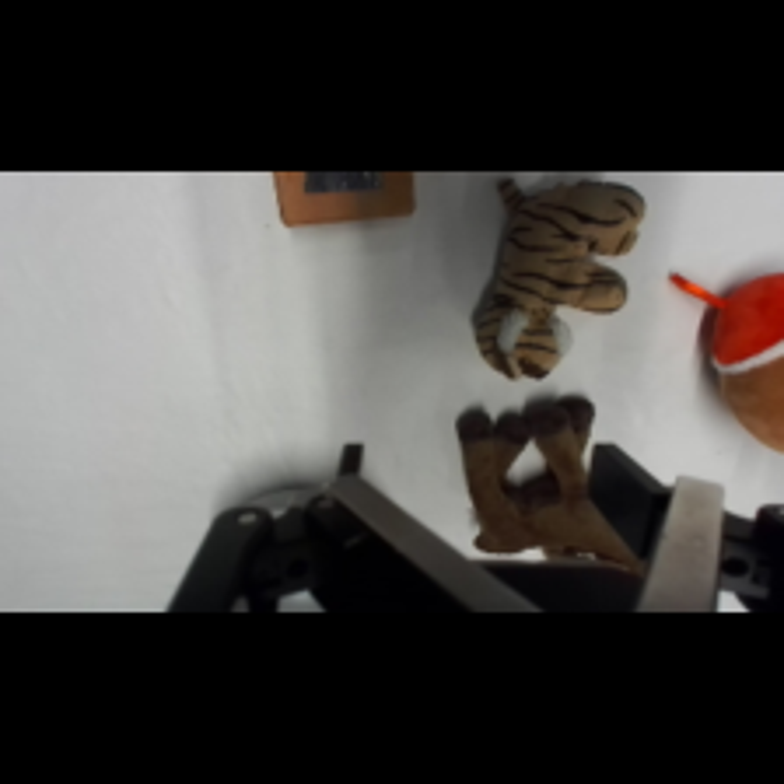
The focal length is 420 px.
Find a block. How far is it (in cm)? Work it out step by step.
Position in the image: (344, 194)
Endpoints: (278, 199), (414, 199)
Apparent size = 414 - 278 = 136 px
True size ~ 9.0 cm
Depth = focal length * true size / apparent size = 420 * 9.0 / 136 = 27.8 cm
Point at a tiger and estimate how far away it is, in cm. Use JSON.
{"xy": [551, 264], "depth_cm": 27.6}
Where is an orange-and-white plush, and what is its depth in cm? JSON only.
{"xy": [754, 341], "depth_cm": 30.0}
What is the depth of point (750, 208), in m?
0.31
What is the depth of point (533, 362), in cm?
30.2
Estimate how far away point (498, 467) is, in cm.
36.1
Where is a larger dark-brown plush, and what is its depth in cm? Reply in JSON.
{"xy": [526, 481], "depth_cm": 39.1}
